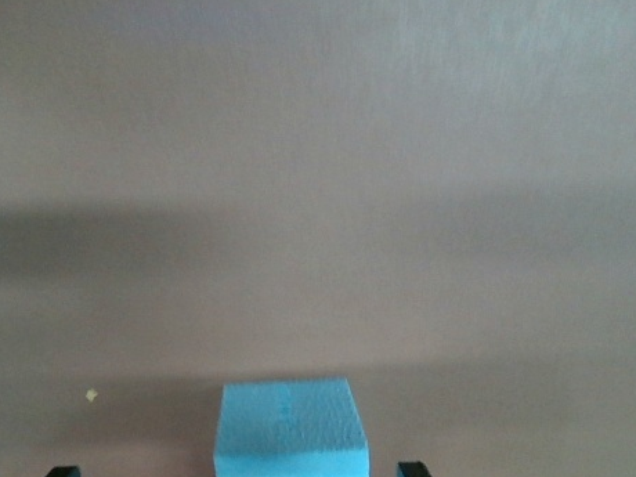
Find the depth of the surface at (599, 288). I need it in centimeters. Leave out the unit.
24.7
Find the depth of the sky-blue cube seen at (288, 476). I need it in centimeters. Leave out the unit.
18.3
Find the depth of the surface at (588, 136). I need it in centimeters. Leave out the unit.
23.3
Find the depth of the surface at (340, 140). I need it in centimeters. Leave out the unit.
22.3
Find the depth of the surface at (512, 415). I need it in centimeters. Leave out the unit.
25.7
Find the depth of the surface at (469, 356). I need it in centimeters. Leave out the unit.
24.9
